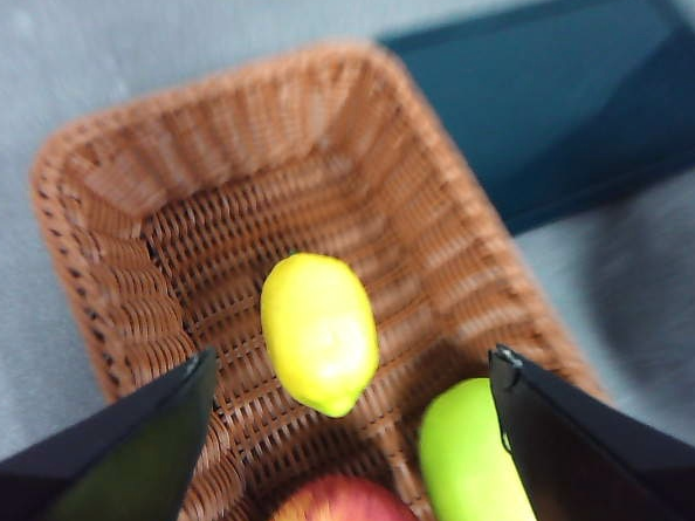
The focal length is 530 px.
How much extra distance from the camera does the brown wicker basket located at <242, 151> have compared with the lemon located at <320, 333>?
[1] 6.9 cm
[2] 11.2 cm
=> [1]
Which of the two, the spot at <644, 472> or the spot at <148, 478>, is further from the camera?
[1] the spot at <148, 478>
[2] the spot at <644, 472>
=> [1]
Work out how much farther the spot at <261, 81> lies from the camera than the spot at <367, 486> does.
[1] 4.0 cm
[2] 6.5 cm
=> [2]
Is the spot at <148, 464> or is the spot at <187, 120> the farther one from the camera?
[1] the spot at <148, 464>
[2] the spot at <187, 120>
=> [2]
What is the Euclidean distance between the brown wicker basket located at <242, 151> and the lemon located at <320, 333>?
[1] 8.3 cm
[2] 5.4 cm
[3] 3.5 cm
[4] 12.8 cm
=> [4]
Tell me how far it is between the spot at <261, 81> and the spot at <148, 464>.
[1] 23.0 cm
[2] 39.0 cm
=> [1]
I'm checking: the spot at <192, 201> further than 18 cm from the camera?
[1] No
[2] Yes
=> [2]
